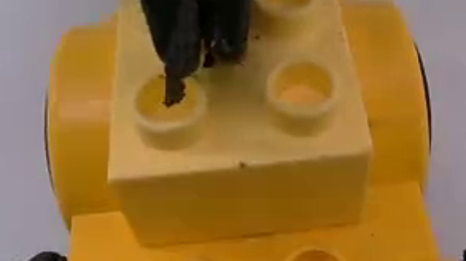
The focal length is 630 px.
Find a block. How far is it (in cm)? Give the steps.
Pixel: (263, 150)
Opposite edges: (112, 118), (358, 86)
Apparent span = sqrt((358 - 112)**2 + (118 - 86)**2) = 248 px
Real span ~ 3.3 cm
Depth = focal length * real span / apparent span = 630 * 3.3 / 248 = 8.4 cm
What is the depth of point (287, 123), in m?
0.080
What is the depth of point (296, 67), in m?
0.083
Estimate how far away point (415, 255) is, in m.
0.086
